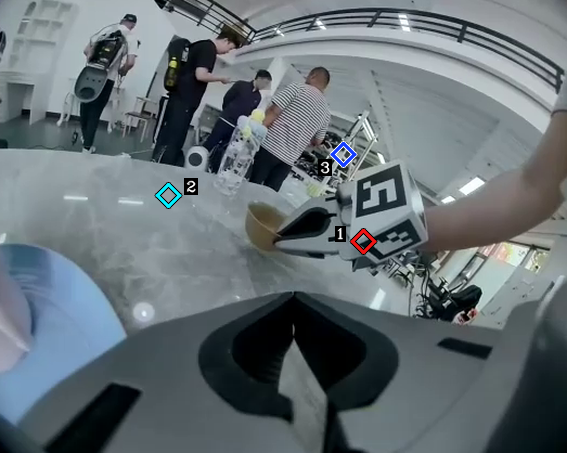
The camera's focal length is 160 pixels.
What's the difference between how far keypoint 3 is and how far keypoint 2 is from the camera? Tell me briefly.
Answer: 127.1 centimeters behind.
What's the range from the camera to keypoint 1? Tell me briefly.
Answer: Roughly 14.0 centimeters.
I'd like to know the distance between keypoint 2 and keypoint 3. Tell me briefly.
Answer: Around 170.4 centimeters, point to point.
